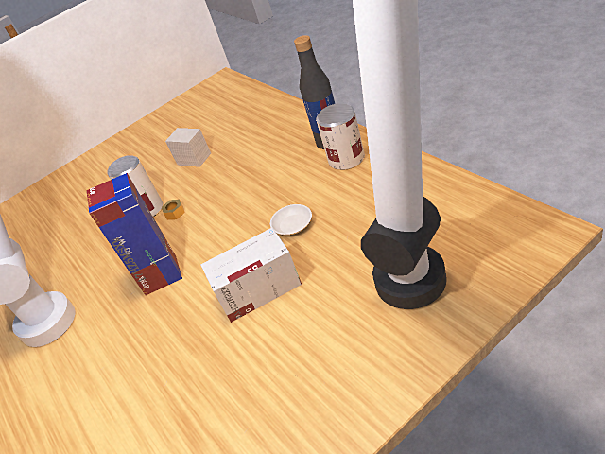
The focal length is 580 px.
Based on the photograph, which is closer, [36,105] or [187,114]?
[36,105]

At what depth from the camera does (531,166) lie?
2025 millimetres

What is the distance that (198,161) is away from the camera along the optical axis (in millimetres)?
1266

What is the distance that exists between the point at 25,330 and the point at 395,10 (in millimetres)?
804

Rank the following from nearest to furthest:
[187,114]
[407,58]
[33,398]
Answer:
[407,58]
[33,398]
[187,114]

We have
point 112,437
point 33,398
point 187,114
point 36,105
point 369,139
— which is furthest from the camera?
point 187,114

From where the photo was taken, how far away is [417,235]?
774mm

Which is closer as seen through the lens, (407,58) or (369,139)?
(407,58)

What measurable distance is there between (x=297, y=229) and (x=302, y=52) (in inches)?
12.92

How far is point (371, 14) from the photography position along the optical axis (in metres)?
0.555

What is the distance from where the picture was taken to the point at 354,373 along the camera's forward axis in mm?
797

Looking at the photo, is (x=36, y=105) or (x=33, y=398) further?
(x=36, y=105)

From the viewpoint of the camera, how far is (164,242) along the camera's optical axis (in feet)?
3.276

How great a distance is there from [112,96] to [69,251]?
462 millimetres

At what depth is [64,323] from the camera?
0.996 metres

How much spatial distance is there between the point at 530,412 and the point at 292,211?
82.1 centimetres

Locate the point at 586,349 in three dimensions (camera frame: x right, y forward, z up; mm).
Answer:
(731, 1486, -315)

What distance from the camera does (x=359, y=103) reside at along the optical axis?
2609 millimetres

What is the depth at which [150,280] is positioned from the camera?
1002 millimetres

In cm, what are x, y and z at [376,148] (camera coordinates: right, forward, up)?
(8.7, 67.9, 9.2)

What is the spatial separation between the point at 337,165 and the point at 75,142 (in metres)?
0.709

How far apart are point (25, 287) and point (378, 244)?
56.8cm

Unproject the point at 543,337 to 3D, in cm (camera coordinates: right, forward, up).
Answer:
(64.3, 154.3, -29.4)
